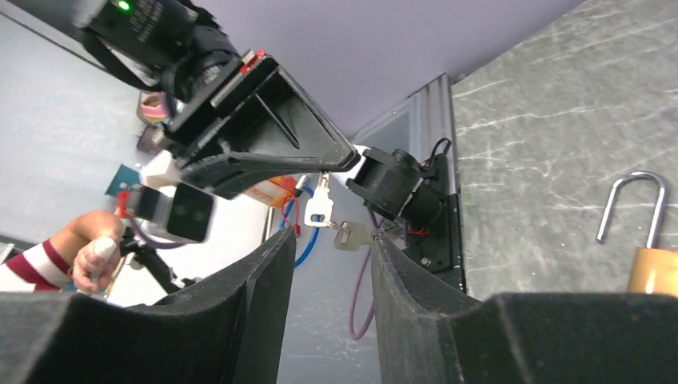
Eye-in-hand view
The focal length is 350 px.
**Question:** If the key at <318, 206> were moved halfway toward the brass padlock at <653, 279>, would it then be left of the brass padlock at <653, 279> in the camera's view?
**Answer:** yes

**Question:** Starting at the key at <318, 206> and applying the offset to the brass padlock at <653, 279> twice, on which side of the brass padlock at <653, 279> do you land, left or right?
**Answer:** right

**Question:** Adding atmospheric haze in post, where far objects fade toward gray, which of the key at <318, 206> or the brass padlock at <653, 279> would keep more of its original color?
**Answer:** the key

**Question:** After turning the picture upside down, would the key at <318, 206> end up nearer the top edge than the brass padlock at <653, 279>?
**Answer:** no

**Question:** If the camera were focused on the key at <318, 206>, would switching to the brass padlock at <653, 279> mean focusing nearer?
**Answer:** no

